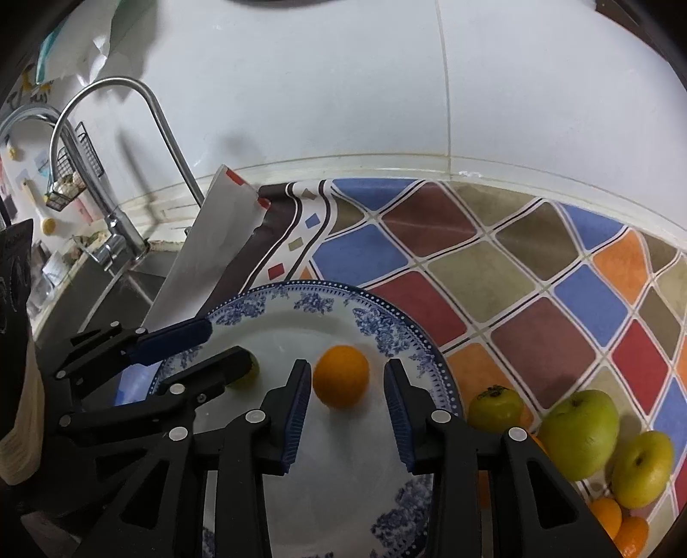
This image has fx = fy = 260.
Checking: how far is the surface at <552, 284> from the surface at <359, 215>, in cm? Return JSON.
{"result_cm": 19.4}
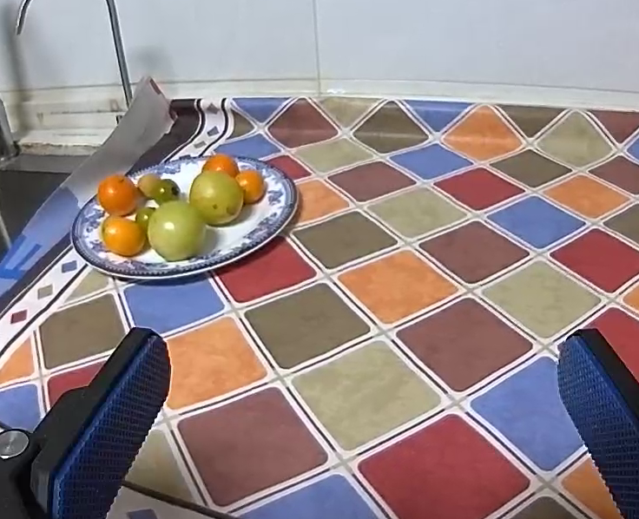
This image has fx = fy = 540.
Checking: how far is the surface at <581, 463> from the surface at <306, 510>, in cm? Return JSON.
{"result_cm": 15.1}
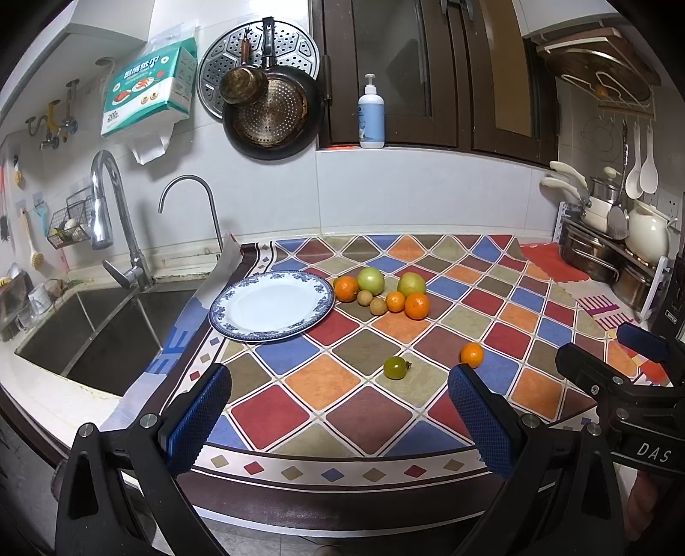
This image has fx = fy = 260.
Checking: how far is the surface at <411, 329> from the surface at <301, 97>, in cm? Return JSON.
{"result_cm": 49.4}
